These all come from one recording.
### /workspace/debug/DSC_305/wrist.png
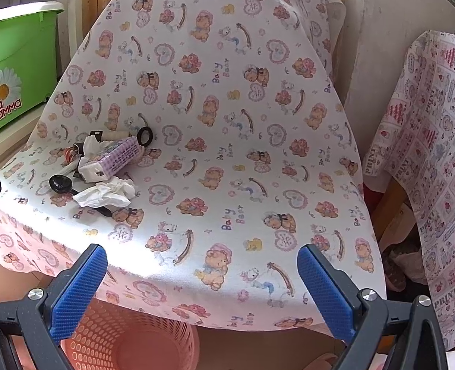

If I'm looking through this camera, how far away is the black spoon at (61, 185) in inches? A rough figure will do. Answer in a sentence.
Its depth is about 9 inches.
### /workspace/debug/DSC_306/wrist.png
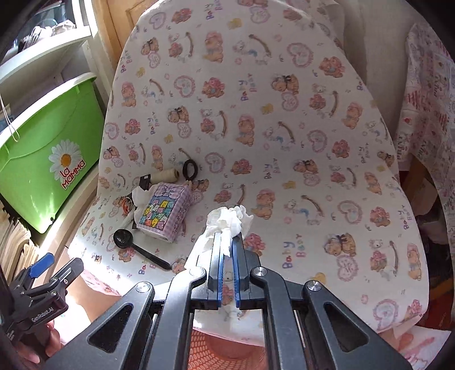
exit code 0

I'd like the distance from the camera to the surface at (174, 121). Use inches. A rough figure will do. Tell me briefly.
Looks like 10 inches.
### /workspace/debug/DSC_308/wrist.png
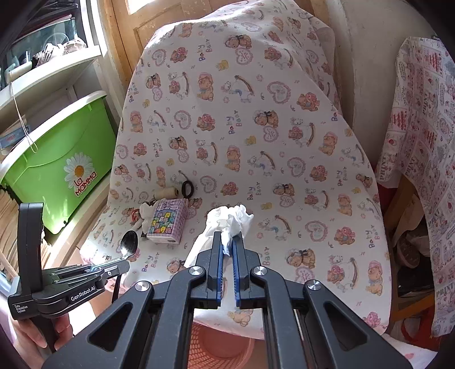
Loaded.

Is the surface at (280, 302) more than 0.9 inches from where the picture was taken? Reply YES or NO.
YES
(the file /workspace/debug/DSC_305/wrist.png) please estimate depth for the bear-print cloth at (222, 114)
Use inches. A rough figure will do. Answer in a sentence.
The bear-print cloth at (222, 114) sits about 13 inches away.
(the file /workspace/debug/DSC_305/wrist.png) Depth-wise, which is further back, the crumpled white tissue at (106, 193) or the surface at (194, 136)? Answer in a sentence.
I'd go with the surface at (194, 136).
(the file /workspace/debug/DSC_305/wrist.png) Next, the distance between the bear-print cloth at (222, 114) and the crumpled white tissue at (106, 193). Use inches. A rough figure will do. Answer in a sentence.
I get 8 inches.
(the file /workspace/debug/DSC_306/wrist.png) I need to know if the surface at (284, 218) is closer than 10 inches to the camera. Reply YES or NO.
YES
